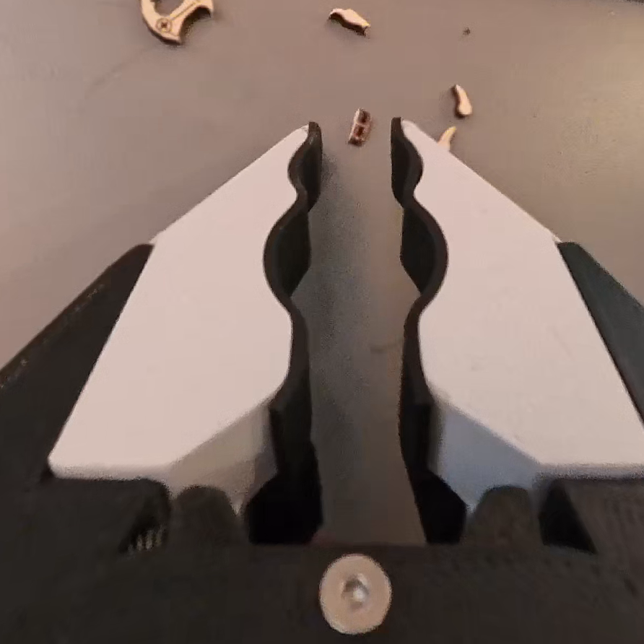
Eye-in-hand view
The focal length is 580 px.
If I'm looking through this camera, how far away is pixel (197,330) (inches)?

approximately 3.2 inches

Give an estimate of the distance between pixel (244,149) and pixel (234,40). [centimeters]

approximately 3.0 centimeters

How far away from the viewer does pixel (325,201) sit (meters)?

approximately 0.154 meters

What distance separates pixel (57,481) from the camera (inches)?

approximately 2.7 inches

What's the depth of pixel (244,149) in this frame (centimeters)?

approximately 14.7 centimeters

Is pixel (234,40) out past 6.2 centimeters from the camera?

yes

